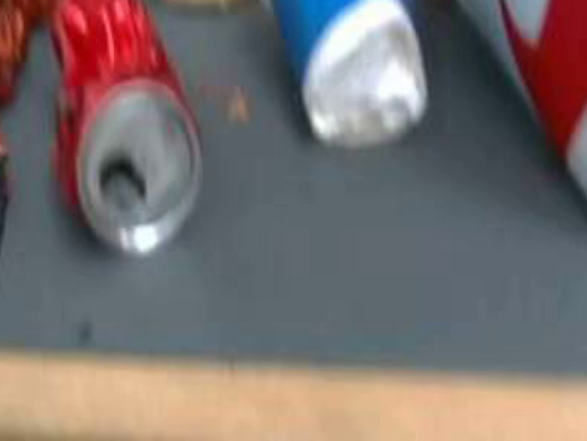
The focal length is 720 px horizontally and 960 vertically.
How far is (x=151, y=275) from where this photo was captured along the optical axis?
0.964ft

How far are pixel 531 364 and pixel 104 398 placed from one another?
0.148m

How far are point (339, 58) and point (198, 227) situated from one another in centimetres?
9.2

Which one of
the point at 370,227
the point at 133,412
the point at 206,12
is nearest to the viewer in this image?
the point at 133,412

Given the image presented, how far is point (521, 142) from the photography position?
0.357 metres

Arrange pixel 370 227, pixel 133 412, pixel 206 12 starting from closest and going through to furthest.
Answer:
pixel 133 412 → pixel 370 227 → pixel 206 12

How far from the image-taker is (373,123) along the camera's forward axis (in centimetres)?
36.1

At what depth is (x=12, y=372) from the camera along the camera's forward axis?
0.259 meters

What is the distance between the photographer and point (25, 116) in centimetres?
39.3

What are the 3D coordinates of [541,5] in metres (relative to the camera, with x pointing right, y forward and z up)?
(0.115, 0.336, 0.075)

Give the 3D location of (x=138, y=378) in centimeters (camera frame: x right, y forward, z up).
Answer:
(-5.5, 25.6, -4.2)

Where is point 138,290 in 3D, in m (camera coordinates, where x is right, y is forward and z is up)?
(-0.062, 0.288, -0.021)

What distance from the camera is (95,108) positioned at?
288 mm

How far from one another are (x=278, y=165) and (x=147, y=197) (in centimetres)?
7.2

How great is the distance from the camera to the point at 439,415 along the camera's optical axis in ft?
0.795

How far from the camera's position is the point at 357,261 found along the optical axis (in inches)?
11.72

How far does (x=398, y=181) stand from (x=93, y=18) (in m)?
0.165

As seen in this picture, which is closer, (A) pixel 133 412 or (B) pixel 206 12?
(A) pixel 133 412

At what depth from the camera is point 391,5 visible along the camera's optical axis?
34.2 cm

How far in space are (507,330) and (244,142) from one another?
0.499 feet

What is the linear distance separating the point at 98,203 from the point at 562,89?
20.8 cm

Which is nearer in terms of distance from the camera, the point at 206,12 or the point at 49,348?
the point at 49,348

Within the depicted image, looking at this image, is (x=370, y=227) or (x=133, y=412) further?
(x=370, y=227)
